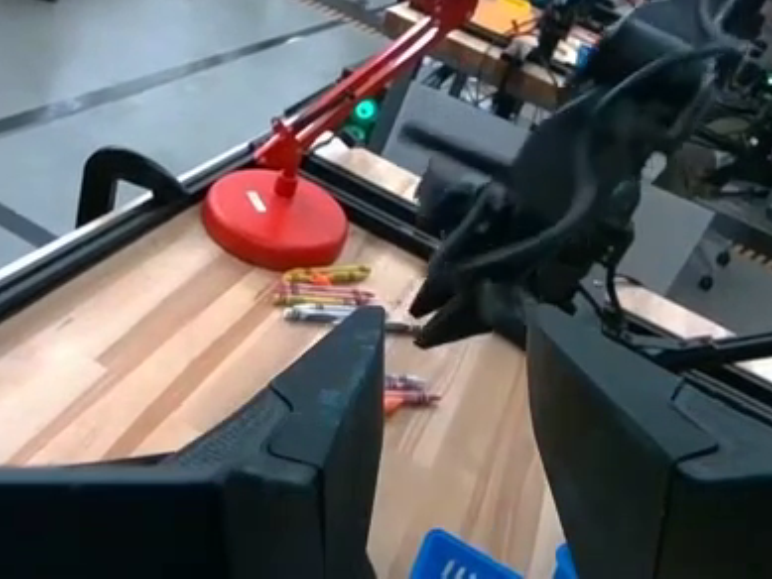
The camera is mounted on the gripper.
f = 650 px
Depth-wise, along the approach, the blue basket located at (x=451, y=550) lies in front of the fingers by 18.8 cm.
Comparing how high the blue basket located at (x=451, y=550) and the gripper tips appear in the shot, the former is lower.
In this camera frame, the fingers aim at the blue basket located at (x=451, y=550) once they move down.
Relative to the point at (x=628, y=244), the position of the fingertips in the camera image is lower.
